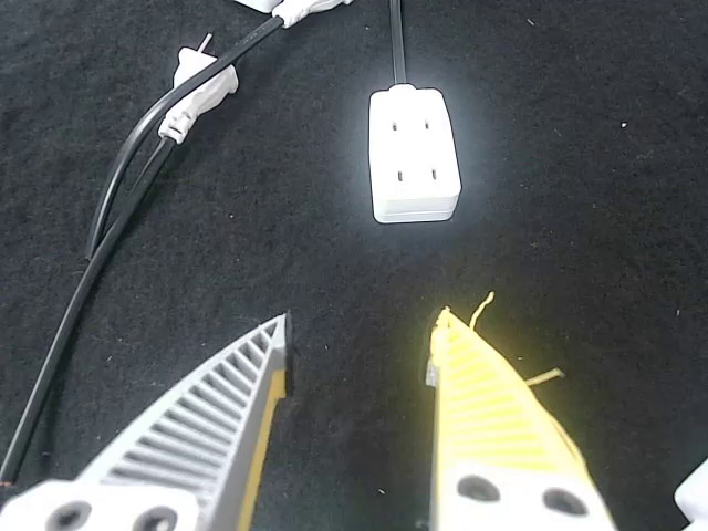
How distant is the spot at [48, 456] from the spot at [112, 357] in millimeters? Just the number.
34
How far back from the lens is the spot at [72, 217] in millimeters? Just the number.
190
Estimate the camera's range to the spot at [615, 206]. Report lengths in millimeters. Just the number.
198
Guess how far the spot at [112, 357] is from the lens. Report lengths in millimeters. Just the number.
170
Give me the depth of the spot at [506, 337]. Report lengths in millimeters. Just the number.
173
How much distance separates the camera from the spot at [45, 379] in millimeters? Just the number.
165
